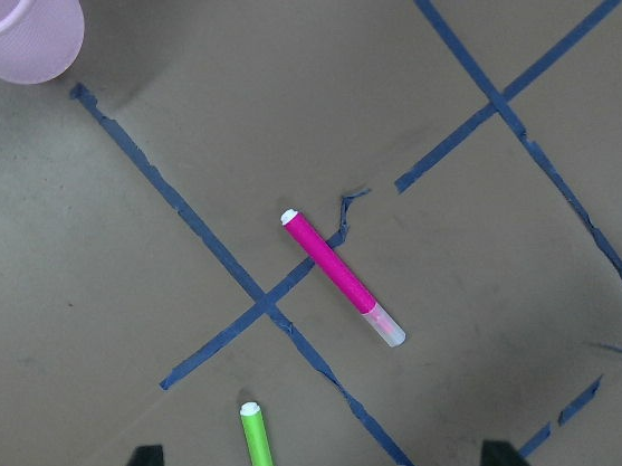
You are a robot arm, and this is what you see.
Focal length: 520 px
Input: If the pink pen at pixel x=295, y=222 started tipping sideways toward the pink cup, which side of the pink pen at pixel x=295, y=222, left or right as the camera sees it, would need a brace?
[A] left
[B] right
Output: A
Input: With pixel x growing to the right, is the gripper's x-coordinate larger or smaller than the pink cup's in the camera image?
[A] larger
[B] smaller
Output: A
